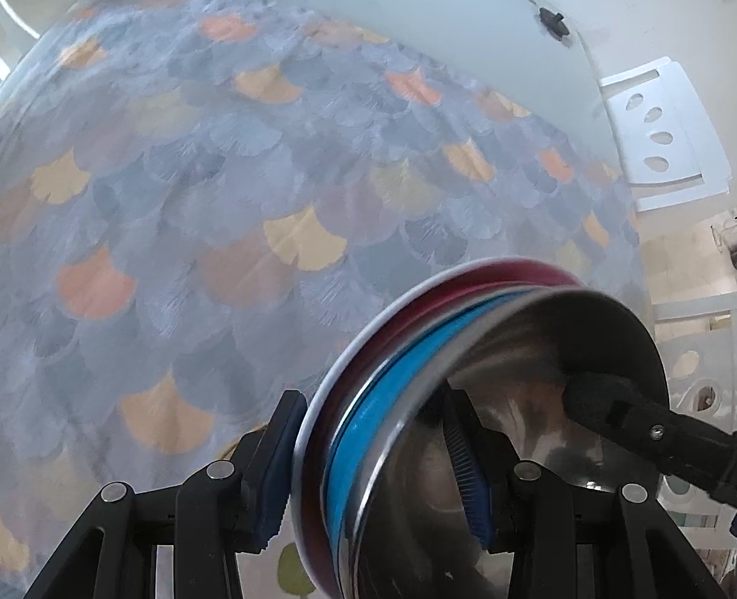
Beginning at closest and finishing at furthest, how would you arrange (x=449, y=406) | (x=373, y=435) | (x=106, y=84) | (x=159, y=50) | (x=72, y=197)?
(x=373, y=435) < (x=449, y=406) < (x=72, y=197) < (x=106, y=84) < (x=159, y=50)

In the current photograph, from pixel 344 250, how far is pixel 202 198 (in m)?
0.10

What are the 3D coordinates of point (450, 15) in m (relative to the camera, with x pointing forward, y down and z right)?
(0.394, -0.390, 0.111)

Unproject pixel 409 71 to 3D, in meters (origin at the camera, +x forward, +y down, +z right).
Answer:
(0.327, -0.231, 0.040)

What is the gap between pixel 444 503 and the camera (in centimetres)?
11.8

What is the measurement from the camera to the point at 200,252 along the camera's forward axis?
217 mm

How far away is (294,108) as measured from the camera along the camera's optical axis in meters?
0.27

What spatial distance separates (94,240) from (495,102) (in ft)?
1.34

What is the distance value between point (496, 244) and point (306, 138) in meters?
0.18

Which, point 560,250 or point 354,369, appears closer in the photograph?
point 354,369

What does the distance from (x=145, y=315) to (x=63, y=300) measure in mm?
61

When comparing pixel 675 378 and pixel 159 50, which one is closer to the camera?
pixel 159 50

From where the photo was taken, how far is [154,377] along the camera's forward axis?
7.52 inches

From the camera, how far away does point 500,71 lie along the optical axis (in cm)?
39.3

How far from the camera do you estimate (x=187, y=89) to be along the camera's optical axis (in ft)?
0.77

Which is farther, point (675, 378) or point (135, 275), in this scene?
point (675, 378)

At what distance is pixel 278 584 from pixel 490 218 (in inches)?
12.92

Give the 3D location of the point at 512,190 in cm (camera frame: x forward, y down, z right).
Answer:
(33.6, -10.7, 14.1)

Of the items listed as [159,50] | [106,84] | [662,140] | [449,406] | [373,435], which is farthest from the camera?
[662,140]

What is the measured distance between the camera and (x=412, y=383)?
0.286 feet

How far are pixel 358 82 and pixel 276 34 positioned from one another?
0.314ft

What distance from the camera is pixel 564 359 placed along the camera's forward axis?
0.12 m

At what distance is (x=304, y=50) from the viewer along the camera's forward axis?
286mm
